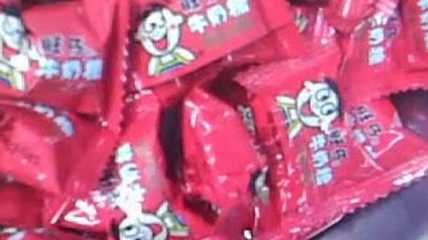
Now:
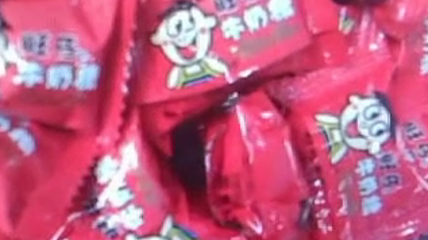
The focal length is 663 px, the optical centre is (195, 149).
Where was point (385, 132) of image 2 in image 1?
[334, 112]
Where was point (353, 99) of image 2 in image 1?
[306, 83]
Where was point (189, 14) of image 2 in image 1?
[161, 13]
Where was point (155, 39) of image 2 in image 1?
[136, 36]
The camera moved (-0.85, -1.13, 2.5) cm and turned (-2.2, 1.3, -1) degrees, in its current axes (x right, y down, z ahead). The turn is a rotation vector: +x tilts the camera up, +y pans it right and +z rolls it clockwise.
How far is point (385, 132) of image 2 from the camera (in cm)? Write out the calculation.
Same point in image 1: (334, 112)
Lens distortion: small
Corrected for the turn = (334, 112) rotated by (2.2, -1.3, 1) degrees = (320, 89)
Shift in x = 320 - 385 = -65 px
Pixels from centre = 320 - 195 = 125 px
Depth = (focal length * move right - pixels from centre * move ahead) / shift = (663 * (-0.85) - 125 * 2.5) / (-65) = (-563.55 - 312.5) / (-65) = -876.05 / (-65) = 13.5 cm
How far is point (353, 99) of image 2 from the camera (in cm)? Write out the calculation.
Same point in image 1: (306, 83)
Lens distortion: small
Corrected for the turn = (306, 83) rotated by (2.2, -1.3, 1) degrees = (292, 59)
Shift in x = 292 - 353 = -61 px
Pixels from centre = 292 - 195 = 97 px
Depth = (focal length * move right - pixels from centre * move ahead) / shift = (663 * (-0.85) - 97 * 2.5) / (-61) = (-563.55 - 242.5) / (-61) = -806.05 / (-61) = 13.2 cm
